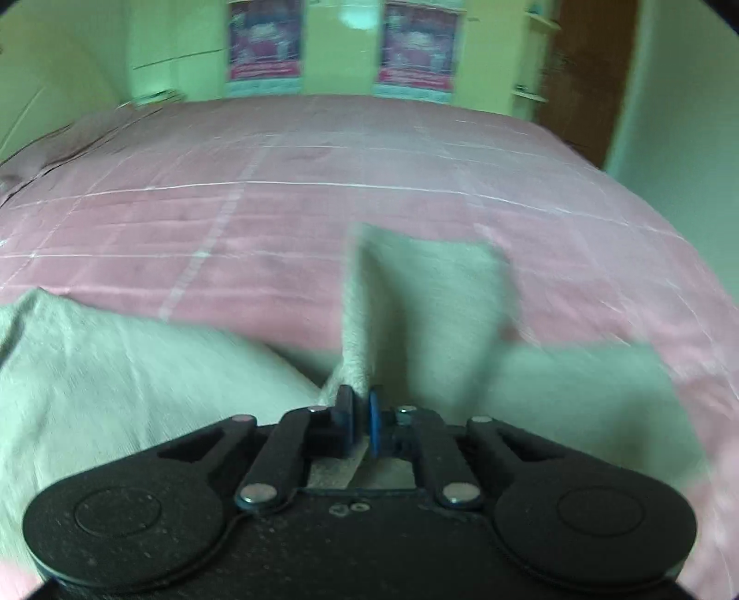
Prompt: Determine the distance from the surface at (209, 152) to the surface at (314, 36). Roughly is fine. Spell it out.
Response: fifty-one inches

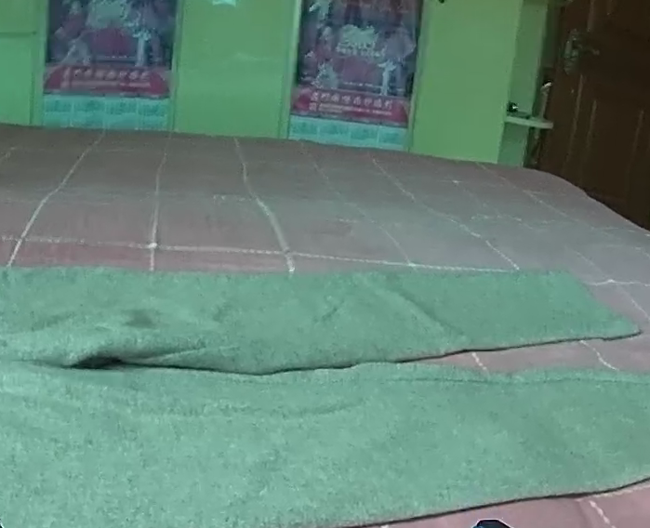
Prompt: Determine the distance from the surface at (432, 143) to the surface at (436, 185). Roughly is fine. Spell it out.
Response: thirty-nine inches

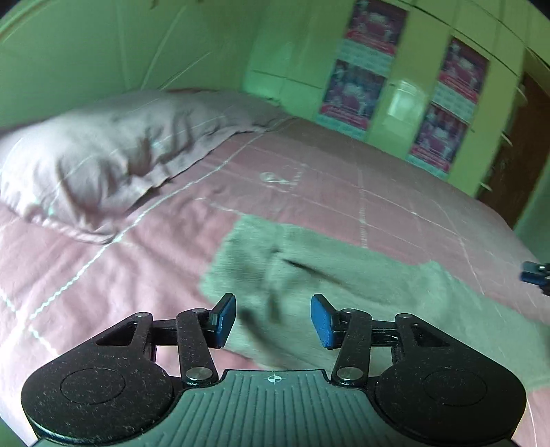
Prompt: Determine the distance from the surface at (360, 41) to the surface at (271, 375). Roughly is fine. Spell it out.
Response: eighty inches

